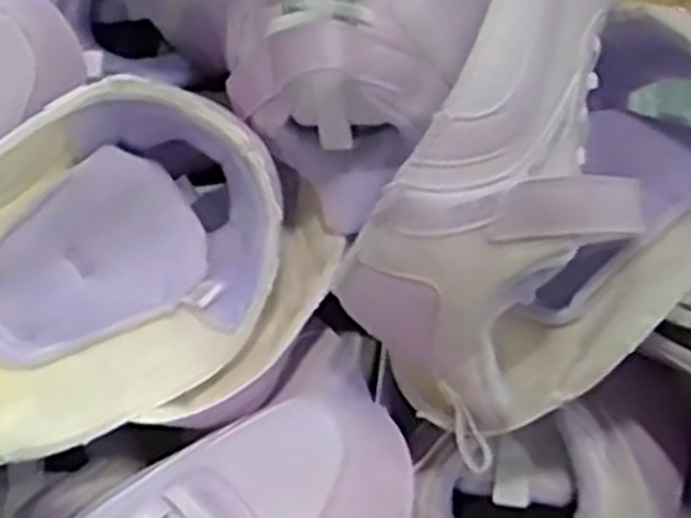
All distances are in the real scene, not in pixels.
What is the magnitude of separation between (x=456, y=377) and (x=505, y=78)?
0.402 ft

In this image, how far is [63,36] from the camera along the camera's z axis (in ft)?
1.577

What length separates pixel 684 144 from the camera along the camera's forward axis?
1.469ft

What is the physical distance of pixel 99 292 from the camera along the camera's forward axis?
1.565 ft

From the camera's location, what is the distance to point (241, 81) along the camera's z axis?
0.488 m

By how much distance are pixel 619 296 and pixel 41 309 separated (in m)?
0.272

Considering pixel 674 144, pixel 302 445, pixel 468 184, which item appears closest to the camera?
pixel 468 184

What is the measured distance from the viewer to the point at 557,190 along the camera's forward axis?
37.1cm

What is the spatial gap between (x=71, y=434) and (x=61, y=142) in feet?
0.463

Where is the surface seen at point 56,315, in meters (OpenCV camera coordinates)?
(-0.141, 0.027, 0.468)

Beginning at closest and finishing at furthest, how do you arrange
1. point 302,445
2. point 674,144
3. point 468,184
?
point 468,184 < point 302,445 < point 674,144

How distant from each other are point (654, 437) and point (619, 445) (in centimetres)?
4.1

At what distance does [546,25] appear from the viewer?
37.7cm

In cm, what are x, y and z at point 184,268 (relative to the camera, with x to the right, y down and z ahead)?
(-8.3, 0.5, 49.1)

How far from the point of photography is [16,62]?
1.500ft

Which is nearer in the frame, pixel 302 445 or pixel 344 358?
pixel 302 445

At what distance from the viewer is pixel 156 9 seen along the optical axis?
20.67 inches

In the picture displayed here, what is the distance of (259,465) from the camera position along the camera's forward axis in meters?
0.402

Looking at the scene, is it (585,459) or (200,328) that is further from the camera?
(200,328)

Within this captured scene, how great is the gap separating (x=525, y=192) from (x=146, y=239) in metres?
0.212

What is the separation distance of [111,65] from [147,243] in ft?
0.411

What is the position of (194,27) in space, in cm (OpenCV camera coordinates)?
(-8.4, -12.9, 52.3)

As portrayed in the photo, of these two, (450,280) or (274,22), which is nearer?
(450,280)
